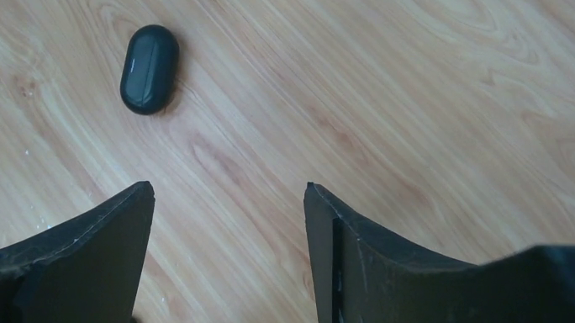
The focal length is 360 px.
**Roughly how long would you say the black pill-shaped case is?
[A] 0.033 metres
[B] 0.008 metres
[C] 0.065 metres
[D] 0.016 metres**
[C]

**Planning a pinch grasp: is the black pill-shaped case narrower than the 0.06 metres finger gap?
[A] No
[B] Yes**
[B]

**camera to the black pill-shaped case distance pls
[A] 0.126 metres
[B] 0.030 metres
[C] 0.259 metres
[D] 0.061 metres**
[C]

